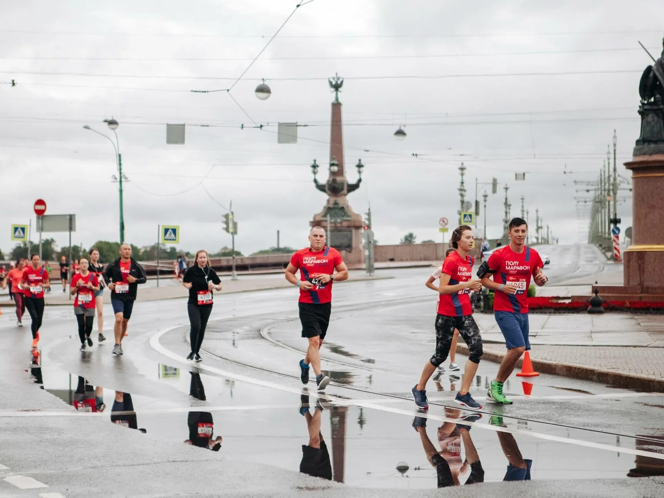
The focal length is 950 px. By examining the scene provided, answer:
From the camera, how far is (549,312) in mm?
22661

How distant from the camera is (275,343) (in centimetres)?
1719

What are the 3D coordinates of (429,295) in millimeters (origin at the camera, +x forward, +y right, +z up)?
(33557, 3428, -1657)

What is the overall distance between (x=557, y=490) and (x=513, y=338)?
3898 mm

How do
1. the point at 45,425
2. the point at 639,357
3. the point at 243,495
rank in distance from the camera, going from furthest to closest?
the point at 639,357 > the point at 45,425 > the point at 243,495

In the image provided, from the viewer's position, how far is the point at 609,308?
21757mm

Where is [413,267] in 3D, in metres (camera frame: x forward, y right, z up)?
(65.41, 5.60, -1.30)

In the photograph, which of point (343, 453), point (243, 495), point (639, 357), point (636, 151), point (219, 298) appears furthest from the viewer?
point (219, 298)

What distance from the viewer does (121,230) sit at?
48.2 m

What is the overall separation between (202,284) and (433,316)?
10955mm

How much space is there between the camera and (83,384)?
11424 millimetres

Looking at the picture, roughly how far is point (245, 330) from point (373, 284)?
75.4 ft

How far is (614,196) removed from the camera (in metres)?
75.9

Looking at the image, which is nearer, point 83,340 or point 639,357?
point 639,357

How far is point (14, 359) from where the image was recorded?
14.4m

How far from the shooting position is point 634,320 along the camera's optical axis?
19.6 metres

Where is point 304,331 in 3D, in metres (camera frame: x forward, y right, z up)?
(10.83, -0.31, -0.94)

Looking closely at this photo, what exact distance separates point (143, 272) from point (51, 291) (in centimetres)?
3145

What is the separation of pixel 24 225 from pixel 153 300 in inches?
502

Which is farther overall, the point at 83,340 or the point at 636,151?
the point at 636,151

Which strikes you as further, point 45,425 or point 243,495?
point 45,425

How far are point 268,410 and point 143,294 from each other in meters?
30.5

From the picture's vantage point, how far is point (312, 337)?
10.8 metres
